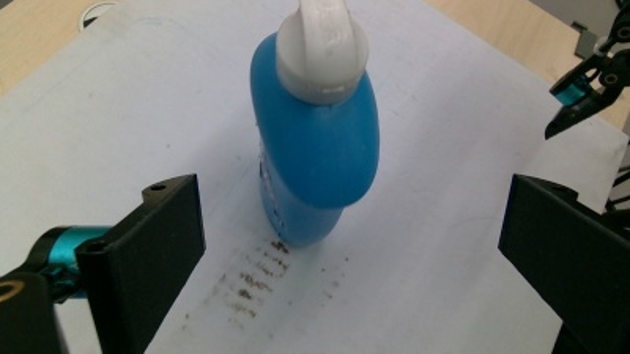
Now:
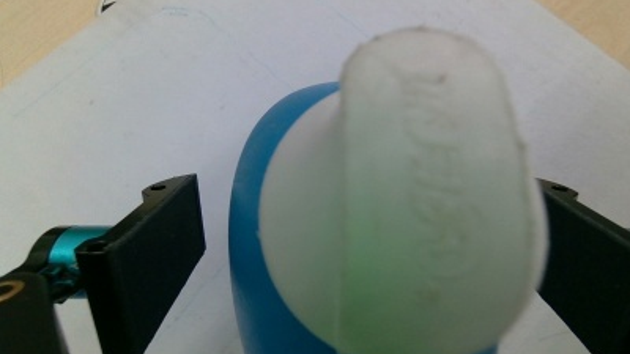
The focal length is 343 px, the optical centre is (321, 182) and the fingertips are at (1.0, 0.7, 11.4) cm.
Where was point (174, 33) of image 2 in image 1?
[151, 38]
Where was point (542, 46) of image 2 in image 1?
[430, 31]
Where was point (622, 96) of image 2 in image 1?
[487, 61]
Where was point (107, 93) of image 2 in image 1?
[103, 87]
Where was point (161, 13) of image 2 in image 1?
[139, 23]
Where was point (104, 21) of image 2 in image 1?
[91, 32]
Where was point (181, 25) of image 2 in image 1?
[157, 31]
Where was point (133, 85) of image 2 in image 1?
[123, 79]
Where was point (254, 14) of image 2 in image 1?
[215, 20]
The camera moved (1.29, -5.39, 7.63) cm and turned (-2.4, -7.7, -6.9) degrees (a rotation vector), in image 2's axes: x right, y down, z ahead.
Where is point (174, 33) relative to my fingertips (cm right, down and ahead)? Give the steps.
Match in image 1: (151, 38)
Lens distortion: small
Corrected for the turn = (151, 38) rotated by (2.4, 7.7, 6.9) degrees = (221, 13)
Disparity in x = 221 - 174 = 47 px
Pixels from centre = 221 - 321 = -100 px
Depth = (focal length * move right - pixels from centre * move ahead) / disparity = (343 * 1.29 - (-100) * 7.63) / 47 = (442.47 - (-763)) / 47 = 1205.47 / 47 = 25.6 cm
Right of the camera ≈ -11.1 cm
Down from the camera ≈ -11.2 cm
Offset = (right, down, depth) - fingertips = (-11.1, -11.2, 25.6) - (1.0, 0.7, 11.4) = (-12.1, -11.9, 14.2) cm
Would the fingertips close on that exact spot? no
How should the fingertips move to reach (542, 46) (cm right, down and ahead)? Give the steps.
Match in image 1: (430, 31)
Lens distortion: small
Corrected for the turn = (430, 31) rotated by (2.4, 7.7, 6.9) degrees = (506, 22)
Disparity in x = 506 - 542 = -36 px
Pixels from centre = 506 - 321 = 185 px
Depth = (focal length * move right - pixels from centre * move ahead) / disparity = (343 * 1.29 - 185 * 7.63) / (-36) = (442.47 - 1411.55) / (-36) = -969.08 / (-36) = 26.9 cm
Right of the camera ≈ 17.5 cm
Down from the camera ≈ -10.8 cm
Offset = (right, down, depth) - fingertips = (17.5, -10.8, 26.9) - (1.0, 0.7, 11.4) = (16.5, -11.5, 15.5) cm
Would the fingertips close on that exact spot? no
